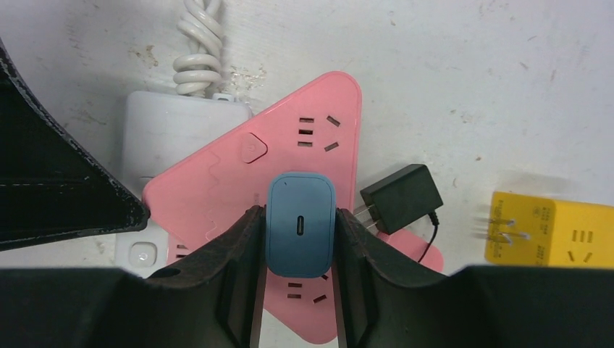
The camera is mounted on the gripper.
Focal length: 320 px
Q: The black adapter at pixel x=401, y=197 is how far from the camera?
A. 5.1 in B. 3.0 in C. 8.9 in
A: C. 8.9 in
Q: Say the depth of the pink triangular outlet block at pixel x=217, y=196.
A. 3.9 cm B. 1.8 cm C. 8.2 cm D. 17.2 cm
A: D. 17.2 cm
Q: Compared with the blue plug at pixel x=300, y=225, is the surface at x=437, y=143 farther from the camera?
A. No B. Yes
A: B. Yes
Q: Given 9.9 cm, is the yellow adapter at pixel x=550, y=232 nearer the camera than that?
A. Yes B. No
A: B. No
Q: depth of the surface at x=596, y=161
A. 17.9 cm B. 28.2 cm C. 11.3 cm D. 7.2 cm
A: B. 28.2 cm
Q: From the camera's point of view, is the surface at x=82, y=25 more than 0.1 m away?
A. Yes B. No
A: A. Yes
